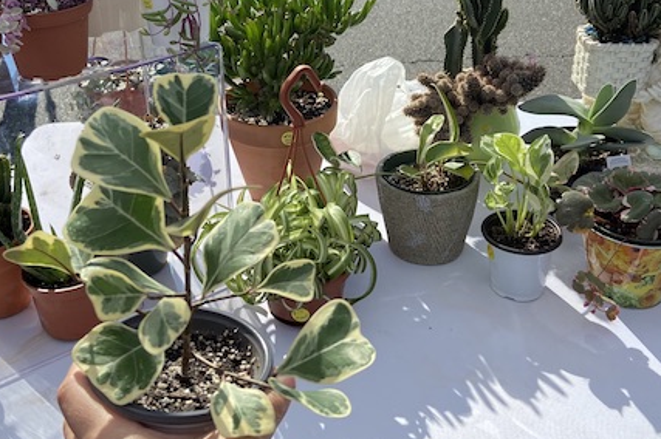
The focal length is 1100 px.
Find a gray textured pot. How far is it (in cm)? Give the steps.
Location: (424, 217)
Endpoints: (376, 173), (463, 249)
Apparent size = sqrt((463 - 376)^2 + (249 - 173)^2) = 116 px
Real size ≈ 13.2 cm
Depth = focal length * real size / apparent size = 1100 * 13.2 / 116 = 125.2 cm
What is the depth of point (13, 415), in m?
1.113
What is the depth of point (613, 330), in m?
1.194
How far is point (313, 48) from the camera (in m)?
1.333
